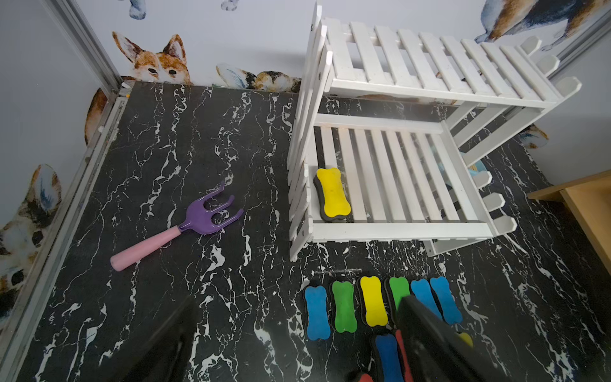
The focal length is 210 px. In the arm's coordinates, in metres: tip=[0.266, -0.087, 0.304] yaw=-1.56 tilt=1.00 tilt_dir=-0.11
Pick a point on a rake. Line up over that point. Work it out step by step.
Rake: at (198, 219)
Spot straight below the gripper: (268, 314)
Gap right in the picture ≈ -0.135 m
Gap up in the picture ≈ 0.141 m
Picture right, in the arm's axes = (cos(yaw), sin(yaw)) = (cos(-1.56), sin(-1.56)) = (0.011, -1.000)
Picture up, in the arm's axes = (-sin(yaw), cos(yaw)) = (1.000, 0.011)
Move = gap right × picture right + gap up × picture up = -0.135 × (0.011, -1.000) + 0.141 × (1.000, 0.011) = (0.140, 0.137) m
New position = tip + move = (0.266, -0.087) + (0.140, 0.137) = (0.406, 0.050) m
Distance to move = √(0.140² + 0.137²) = 0.196 m
Lined up before the move (within 0.02 m)? 0.196 ≥ 0.02, so no
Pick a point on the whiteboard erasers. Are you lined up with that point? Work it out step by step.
Whiteboard erasers: at (374, 301)
Spot straight below the gripper: (268, 314)
Gap right in the picture ≈ 0.175 m
Gap up in the picture ≈ 0.017 m
Picture right, in the arm's axes = (cos(yaw), sin(yaw)) = (cos(-1.56), sin(-1.56)) = (0.011, -1.000)
Picture up, in the arm's axes = (-sin(yaw), cos(yaw)) = (1.000, 0.011)
Move = gap right × picture right + gap up × picture up = 0.175 × (0.011, -1.000) + 0.017 × (1.000, 0.011) = (0.019, -0.175) m
New position = tip + move = (0.266, -0.087) + (0.019, -0.175) = (0.285, -0.262) m
Distance to move = √(0.019² + (-0.175)²) = 0.176 m
Lined up (within 0.02 m)? 0.176 ≥ 0.02, so no
